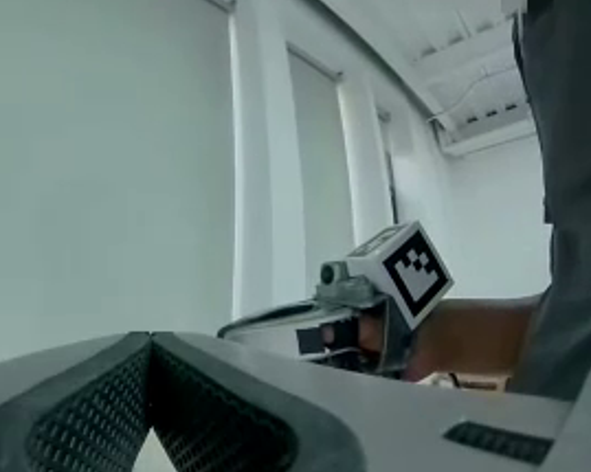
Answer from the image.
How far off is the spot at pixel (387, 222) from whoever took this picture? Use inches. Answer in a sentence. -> From the lens, the spot at pixel (387, 222) is about 81.9 in away.
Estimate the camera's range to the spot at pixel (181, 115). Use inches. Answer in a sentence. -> Along the camera's viewing axis, the spot at pixel (181, 115) is 44.6 in out.
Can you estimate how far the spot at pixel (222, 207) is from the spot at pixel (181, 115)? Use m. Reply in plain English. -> Straight-line distance, the spot at pixel (181, 115) to the spot at pixel (222, 207): 0.391 m.
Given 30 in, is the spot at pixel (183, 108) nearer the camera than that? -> no
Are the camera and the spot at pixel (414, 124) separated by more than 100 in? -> yes
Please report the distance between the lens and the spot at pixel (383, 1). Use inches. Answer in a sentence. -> Along the camera's viewing axis, the spot at pixel (383, 1) is 77.1 in out.
